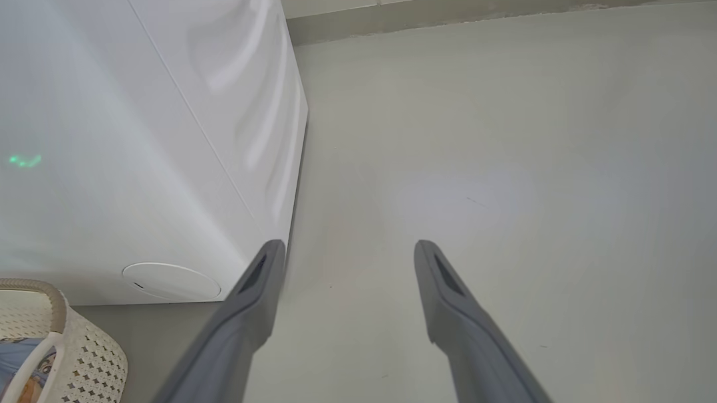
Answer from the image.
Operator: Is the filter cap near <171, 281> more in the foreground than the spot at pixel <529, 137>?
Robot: yes
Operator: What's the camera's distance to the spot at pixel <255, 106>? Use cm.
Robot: ~36.5 centimeters
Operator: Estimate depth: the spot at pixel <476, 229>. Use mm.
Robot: ~450 millimeters
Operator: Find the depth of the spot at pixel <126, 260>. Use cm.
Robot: ~31.8 centimeters
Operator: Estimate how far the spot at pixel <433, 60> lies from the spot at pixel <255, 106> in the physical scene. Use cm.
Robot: ~50.4 centimeters
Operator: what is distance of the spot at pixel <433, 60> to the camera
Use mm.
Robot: ~733 millimeters
